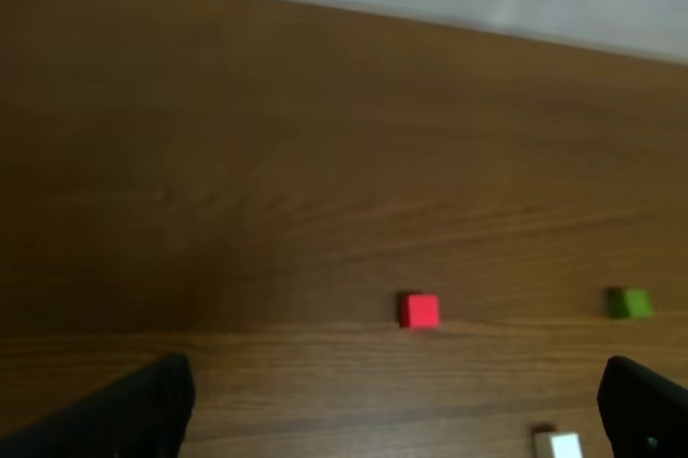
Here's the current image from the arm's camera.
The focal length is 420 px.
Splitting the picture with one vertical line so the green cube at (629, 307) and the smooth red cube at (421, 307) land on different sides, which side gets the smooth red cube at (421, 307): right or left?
Left
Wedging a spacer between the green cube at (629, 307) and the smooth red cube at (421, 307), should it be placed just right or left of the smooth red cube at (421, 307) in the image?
Right
